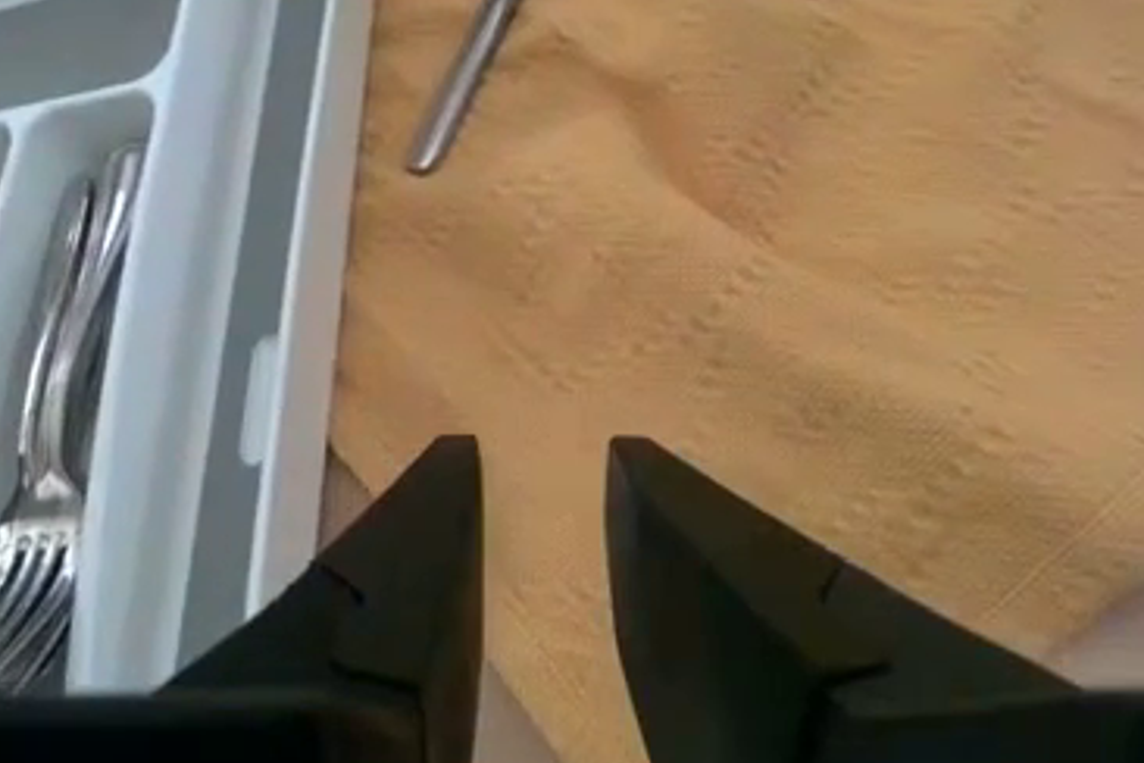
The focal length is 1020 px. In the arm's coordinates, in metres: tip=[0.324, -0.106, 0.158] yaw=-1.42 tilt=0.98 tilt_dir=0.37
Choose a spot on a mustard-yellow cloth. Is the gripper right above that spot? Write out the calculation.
Mustard-yellow cloth: pixel (920, 229)
Spot straight below the gripper: (700, 750)
Offset right in the picture ≈ 0.075 m
Offset up in the picture ≈ 0.124 m
Picture right, in the arm's axes = (cos(yaw), sin(yaw)) = (cos(-1.42), sin(-1.42)) = (0.150, -0.989)
Picture up, in the arm's axes = (-sin(yaw), cos(yaw)) = (0.989, 0.150)
Move = offset right × picture right + offset up × picture up = 0.075 × (0.150, -0.989) + 0.124 × (0.989, 0.150) = (0.134, -0.056) m
Goal = tip + move = (0.324, -0.106) + (0.134, -0.056) = (0.458, -0.162) m
Distance to move = √(0.134² + (-0.056)²) = 0.145 m
Lined up (within 0.02 m)? 0.145 ≥ 0.02, so no
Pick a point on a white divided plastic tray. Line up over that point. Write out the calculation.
White divided plastic tray: pixel (245, 42)
Spot straight below the gripper: (700, 750)
Offset right in the picture ≈ -0.131 m
Offset up in the picture ≈ 0.251 m
Picture right, in the arm's axes = (cos(yaw), sin(yaw)) = (cos(-1.42), sin(-1.42)) = (0.150, -0.989)
Picture up, in the arm's axes = (-sin(yaw), cos(yaw)) = (0.989, 0.150)
Move = offset right × picture right + offset up × picture up = -0.131 × (0.150, -0.989) + 0.251 × (0.989, 0.150) = (0.229, 0.167) m
Goal = tip + move = (0.324, -0.106) + (0.229, 0.167) = (0.553, 0.061) m
Distance to move = √(0.229² + 0.167²) = 0.283 m
Already lined up (within 0.02 m)? 0.283 ≥ 0.02, so no
